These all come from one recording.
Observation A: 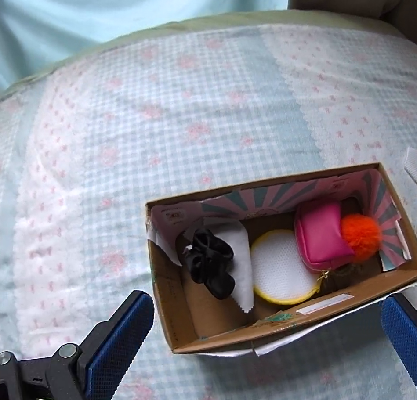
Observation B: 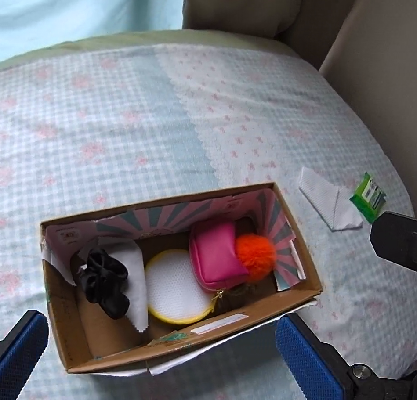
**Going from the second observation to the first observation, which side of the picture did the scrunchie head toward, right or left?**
Right.

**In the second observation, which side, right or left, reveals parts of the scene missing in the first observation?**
Right.

